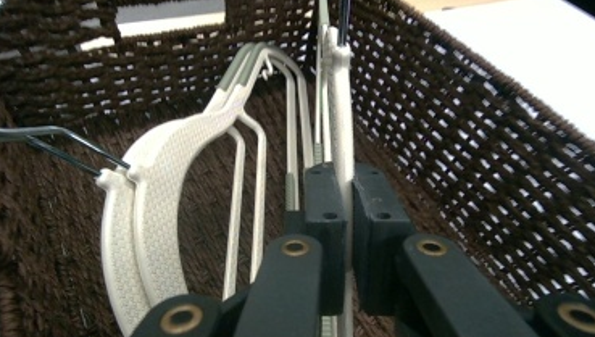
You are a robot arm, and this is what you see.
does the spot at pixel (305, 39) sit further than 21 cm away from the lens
yes
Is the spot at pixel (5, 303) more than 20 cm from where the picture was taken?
no
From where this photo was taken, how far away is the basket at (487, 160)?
22 cm
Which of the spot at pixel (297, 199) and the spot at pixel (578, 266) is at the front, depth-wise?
the spot at pixel (578, 266)
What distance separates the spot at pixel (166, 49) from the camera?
27 cm
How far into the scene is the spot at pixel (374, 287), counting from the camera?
8 cm
